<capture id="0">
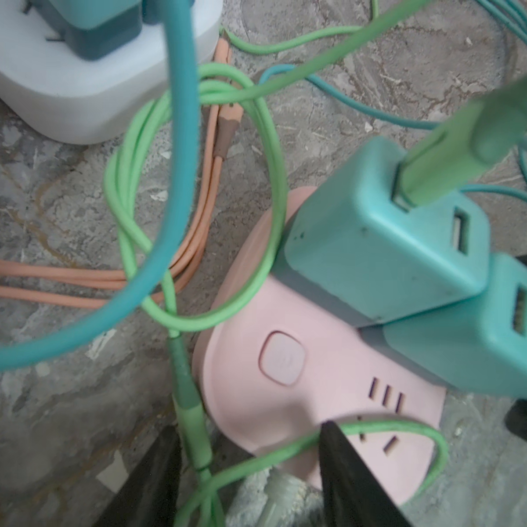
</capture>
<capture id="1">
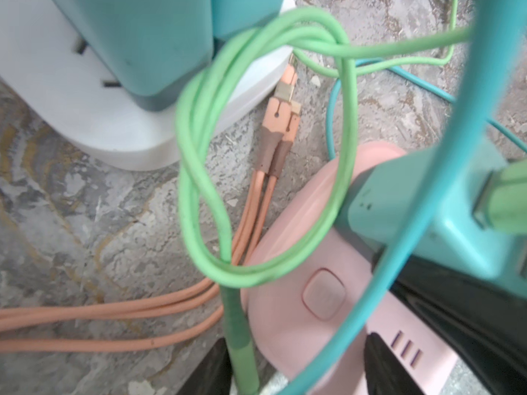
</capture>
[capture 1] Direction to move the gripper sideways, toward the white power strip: left.
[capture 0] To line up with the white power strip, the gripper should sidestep left.
